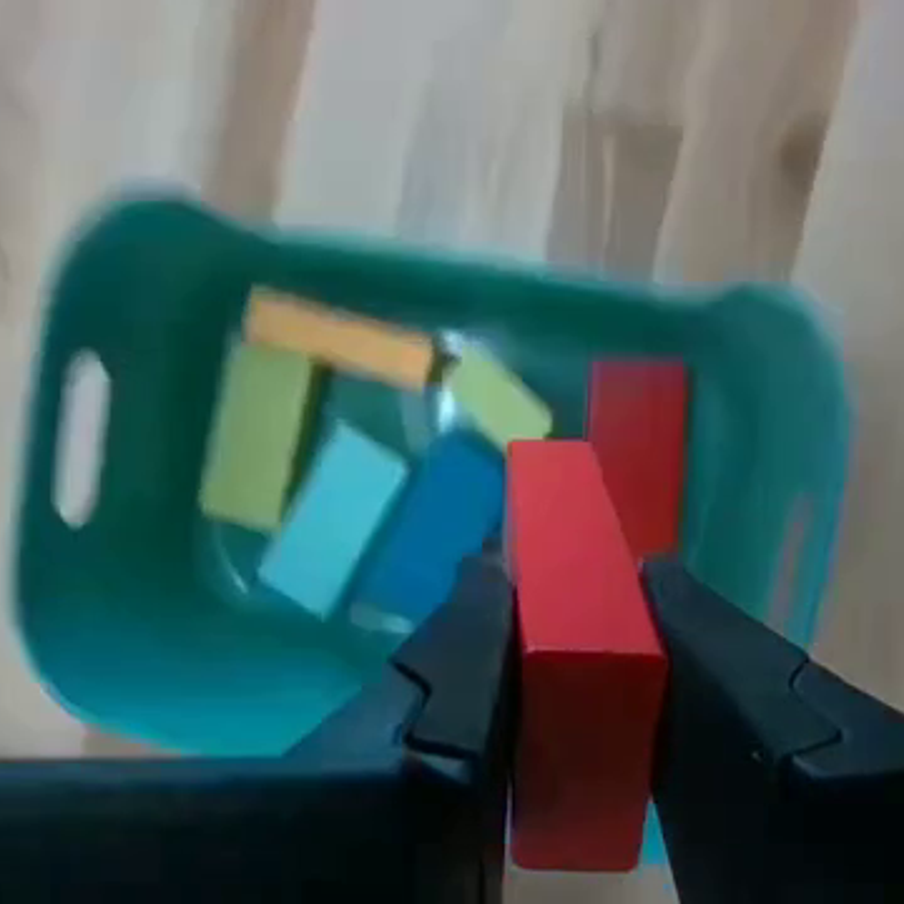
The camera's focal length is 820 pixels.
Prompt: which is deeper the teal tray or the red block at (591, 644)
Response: teal tray

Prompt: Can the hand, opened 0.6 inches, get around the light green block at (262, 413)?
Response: No.

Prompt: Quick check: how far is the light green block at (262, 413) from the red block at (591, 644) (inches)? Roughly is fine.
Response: 8

